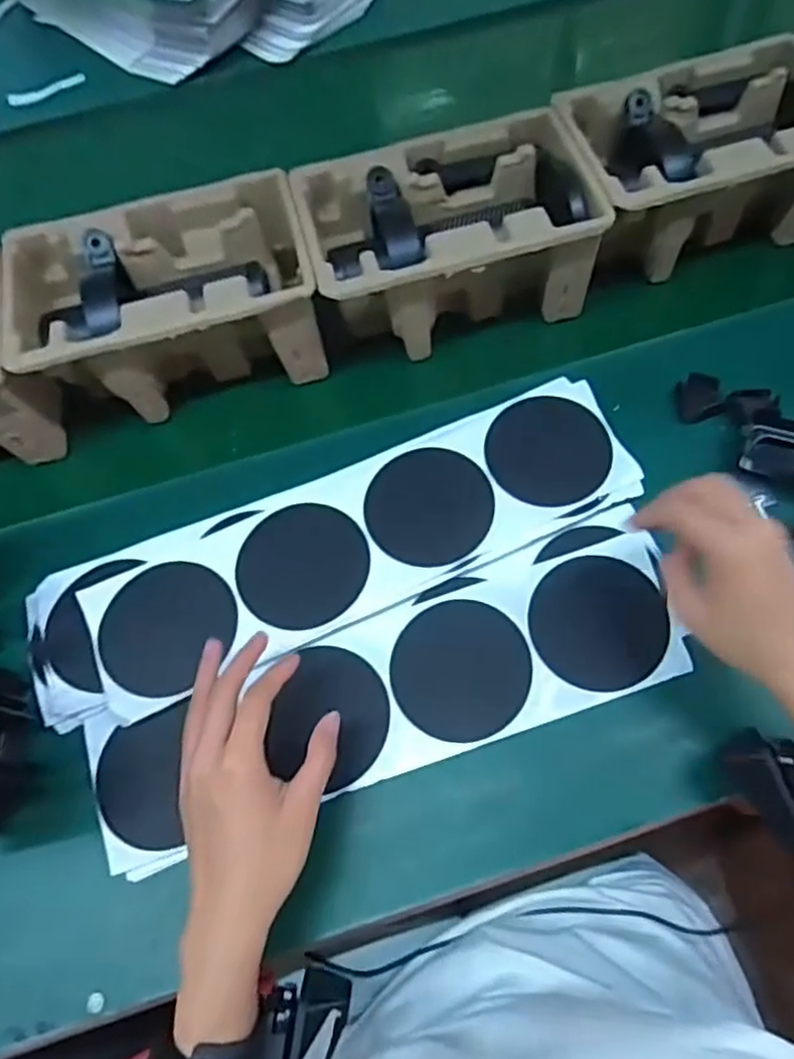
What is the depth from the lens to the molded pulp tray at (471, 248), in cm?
57.2
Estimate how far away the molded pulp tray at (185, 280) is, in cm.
55.4
